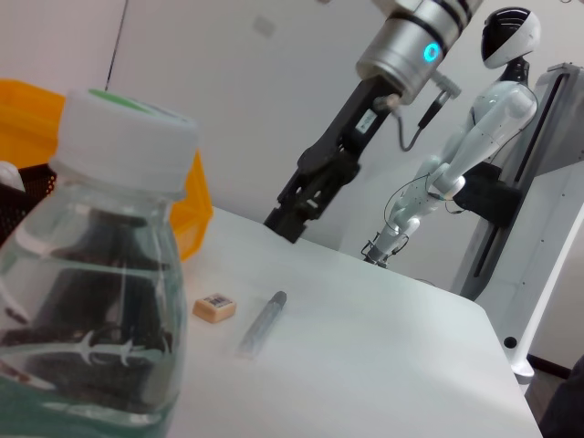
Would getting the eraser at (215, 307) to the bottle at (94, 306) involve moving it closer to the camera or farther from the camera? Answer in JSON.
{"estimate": "closer"}
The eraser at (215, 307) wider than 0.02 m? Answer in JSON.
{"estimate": true}
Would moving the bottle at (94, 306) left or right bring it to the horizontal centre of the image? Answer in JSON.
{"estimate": "right"}
